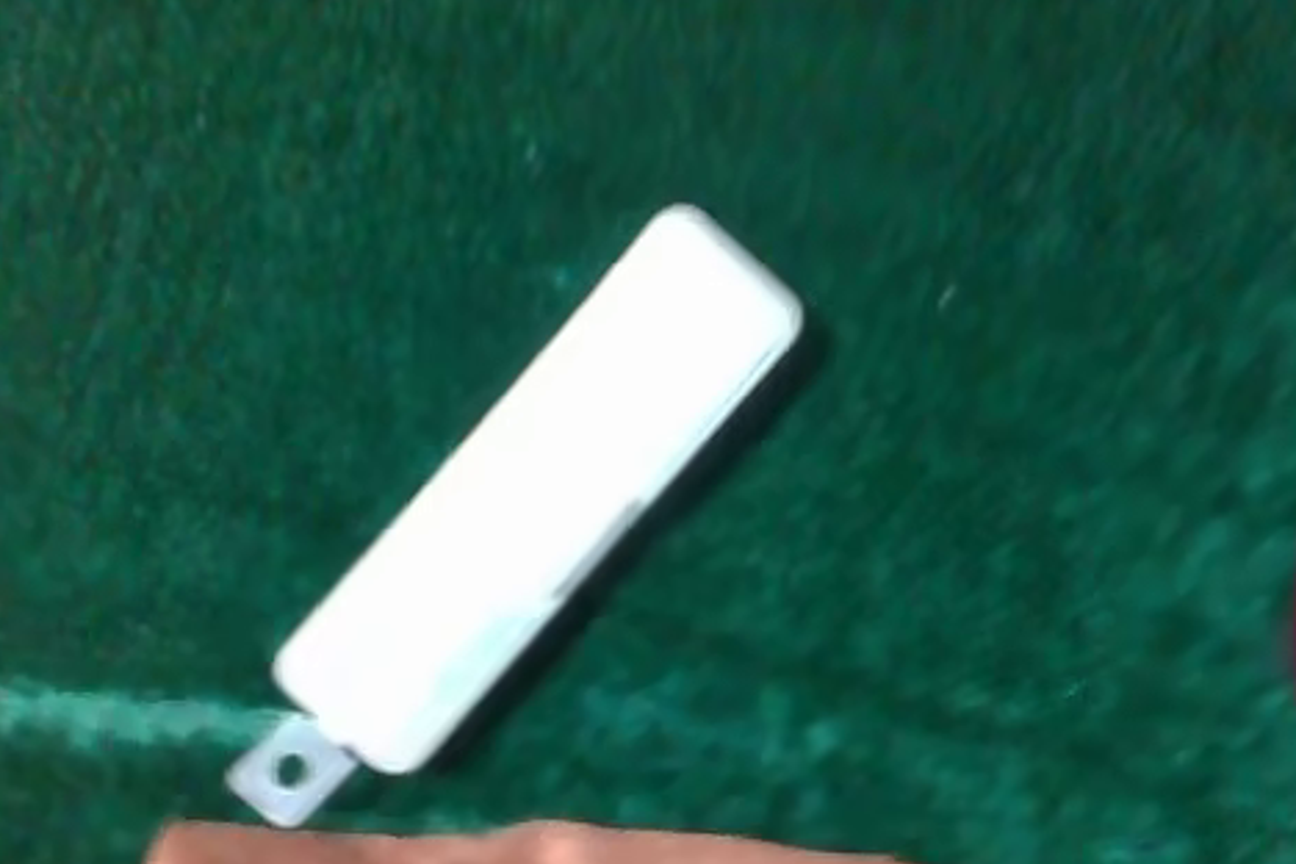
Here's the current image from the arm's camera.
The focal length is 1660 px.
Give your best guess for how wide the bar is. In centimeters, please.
3.6cm.
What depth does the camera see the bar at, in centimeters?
33.2cm.
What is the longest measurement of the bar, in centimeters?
14.9cm.
